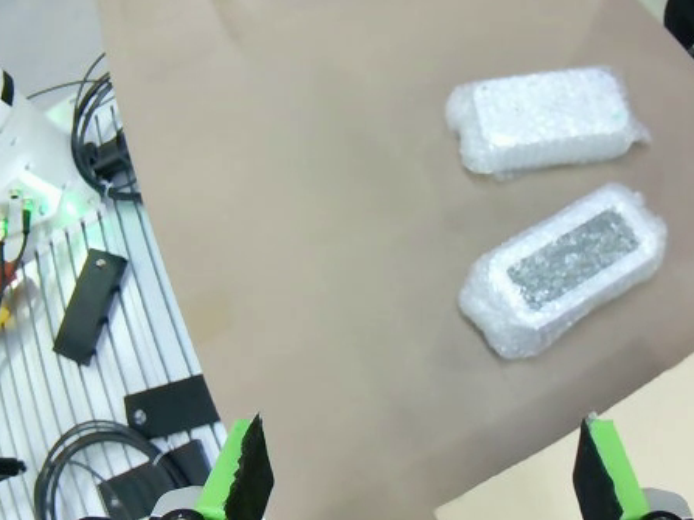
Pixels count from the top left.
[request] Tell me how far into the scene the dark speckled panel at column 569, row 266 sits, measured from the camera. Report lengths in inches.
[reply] 16.1in
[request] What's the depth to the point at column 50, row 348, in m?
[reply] 0.694m
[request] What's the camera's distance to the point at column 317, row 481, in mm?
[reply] 438mm
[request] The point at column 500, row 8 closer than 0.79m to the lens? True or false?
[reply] true
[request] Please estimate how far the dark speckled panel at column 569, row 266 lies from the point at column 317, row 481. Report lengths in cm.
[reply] 26.6cm
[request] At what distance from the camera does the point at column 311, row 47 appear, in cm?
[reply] 59.4cm
